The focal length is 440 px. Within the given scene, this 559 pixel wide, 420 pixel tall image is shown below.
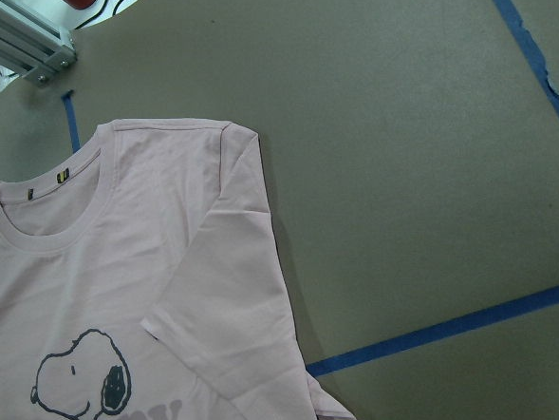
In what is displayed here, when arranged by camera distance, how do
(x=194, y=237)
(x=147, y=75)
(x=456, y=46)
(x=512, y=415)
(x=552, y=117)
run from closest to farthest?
(x=512, y=415) < (x=552, y=117) < (x=456, y=46) < (x=194, y=237) < (x=147, y=75)

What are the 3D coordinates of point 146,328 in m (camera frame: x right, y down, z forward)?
(-0.116, 0.103, 0.381)

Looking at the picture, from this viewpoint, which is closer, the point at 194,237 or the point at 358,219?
the point at 358,219

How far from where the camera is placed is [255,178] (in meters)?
0.368

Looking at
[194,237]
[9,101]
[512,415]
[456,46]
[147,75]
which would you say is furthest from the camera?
[9,101]

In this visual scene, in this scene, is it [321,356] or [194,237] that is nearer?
[321,356]

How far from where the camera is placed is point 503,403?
0.271m

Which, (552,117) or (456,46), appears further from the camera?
(456,46)

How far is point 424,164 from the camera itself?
31.8 cm

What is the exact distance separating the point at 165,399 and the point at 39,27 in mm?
371

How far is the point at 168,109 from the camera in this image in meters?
0.420

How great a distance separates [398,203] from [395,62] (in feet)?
0.367

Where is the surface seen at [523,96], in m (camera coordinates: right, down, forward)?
(0.166, -0.077, 0.301)

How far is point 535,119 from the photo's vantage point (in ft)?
0.969

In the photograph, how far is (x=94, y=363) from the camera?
15.61 inches

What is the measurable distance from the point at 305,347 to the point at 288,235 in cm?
8.6

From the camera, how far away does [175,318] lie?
373 mm

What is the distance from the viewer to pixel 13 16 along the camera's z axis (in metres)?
0.403

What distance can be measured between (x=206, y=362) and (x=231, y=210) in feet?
0.412

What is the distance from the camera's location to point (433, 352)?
0.292 meters

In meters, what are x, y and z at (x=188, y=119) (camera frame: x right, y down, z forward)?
(-0.085, -0.084, 0.408)

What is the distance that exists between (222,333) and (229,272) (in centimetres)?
4.9

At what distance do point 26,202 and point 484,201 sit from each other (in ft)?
1.469
